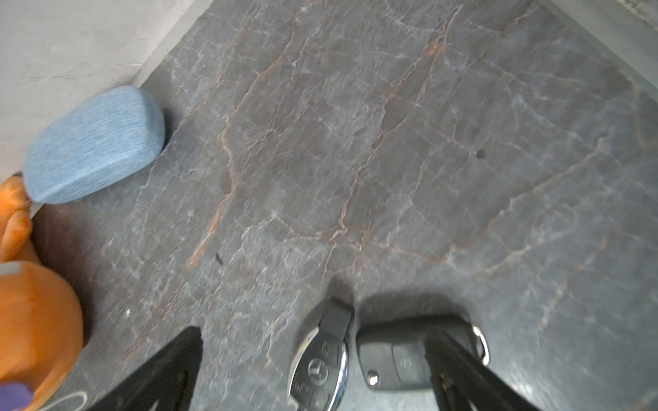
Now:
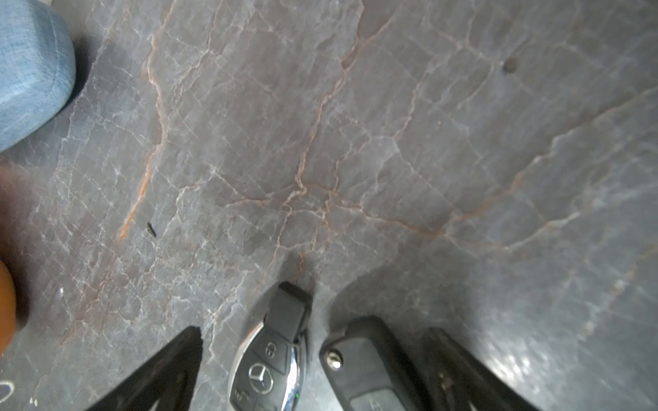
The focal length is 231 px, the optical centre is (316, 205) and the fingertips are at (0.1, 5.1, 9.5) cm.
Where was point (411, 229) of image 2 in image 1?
[423, 257]
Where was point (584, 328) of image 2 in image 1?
[541, 322]
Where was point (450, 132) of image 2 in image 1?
[446, 193]
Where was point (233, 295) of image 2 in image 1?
[288, 309]
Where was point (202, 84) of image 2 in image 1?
[266, 152]
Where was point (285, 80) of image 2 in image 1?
[331, 153]
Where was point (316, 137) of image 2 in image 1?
[354, 193]
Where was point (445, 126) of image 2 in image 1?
[442, 189]
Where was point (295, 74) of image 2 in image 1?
[338, 150]
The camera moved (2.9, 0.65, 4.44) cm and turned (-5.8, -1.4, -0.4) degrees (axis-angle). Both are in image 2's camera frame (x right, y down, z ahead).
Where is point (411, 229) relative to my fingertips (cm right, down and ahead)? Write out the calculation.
Same point in image 1: (423, 257)
Lens distortion: small
Corrected for the turn = (423, 257) rotated by (5.8, 1.4, 0.4) degrees = (428, 234)
Shift in x = 428 - 411 = 17 px
Pixels from centre = 428 - 316 = 112 px
Depth = (focal length * move right - pixels from centre * move ahead) / shift = (231 * 2.9 - 112 * 4.44) / 17 = (669.9 - 497.28) / 17 = 172.62 / 17 = 10.2 cm
Right of the camera = (x - centre x) * depth / focal length = (411 - 316) * 10.2 / 231 = 4.2 cm
Down from the camera = (y - centre y) * depth / focal length = (229 - 205) * 10.2 / 231 = 1.1 cm
From the fingertips = (right, down, depth) - fingertips = (4.2, 1.1, 10.2) - (0.1, 5.1, 9.5) = (4.1, -4.0, 0.7) cm
Is that point where the fingertips would close? no
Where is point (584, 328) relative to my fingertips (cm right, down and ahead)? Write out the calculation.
Same point in image 1: (541, 322)
Lens distortion: small
Corrected for the turn = (541, 322) rotated by (5.8, 1.4, 0.4) degrees = (541, 298)
Shift in x = 541 - 584 = -43 px
Pixels from centre = 541 - 316 = 225 px
Depth = (focal length * move right - pixels from centre * move ahead) / shift = (231 * 2.9 - 225 * 4.44) / (-43) = (669.9 - 999) / (-43) = -329.1 / (-43) = 7.7 cm
Right of the camera ≈ 9.0 cm
Down from the camera ≈ 3.8 cm
From the fingertips = (right, down, depth) - fingertips = (9.0, 3.8, 7.7) - (0.1, 5.1, 9.5) = (8.9, -1.3, -1.8) cm
Is that point where the fingertips would close? no
